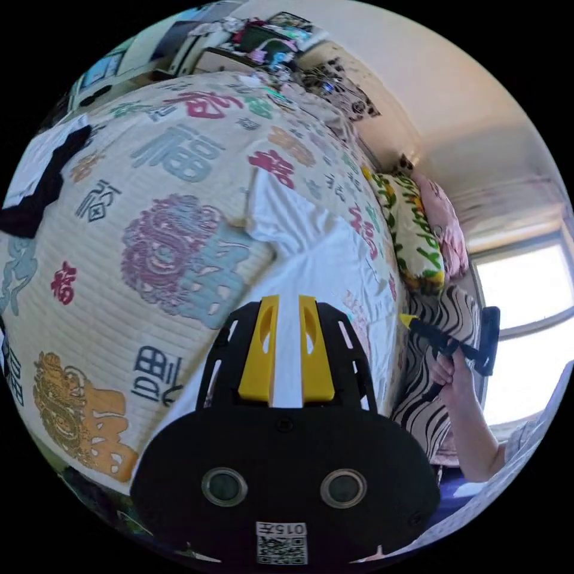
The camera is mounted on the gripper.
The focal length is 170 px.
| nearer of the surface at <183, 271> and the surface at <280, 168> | surface at <183, 271> |
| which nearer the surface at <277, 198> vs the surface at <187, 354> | surface at <187, 354> |
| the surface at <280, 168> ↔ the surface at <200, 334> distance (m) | 0.41 |
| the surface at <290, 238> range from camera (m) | 0.31 |
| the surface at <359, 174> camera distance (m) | 0.80 |
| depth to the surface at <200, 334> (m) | 0.20 |
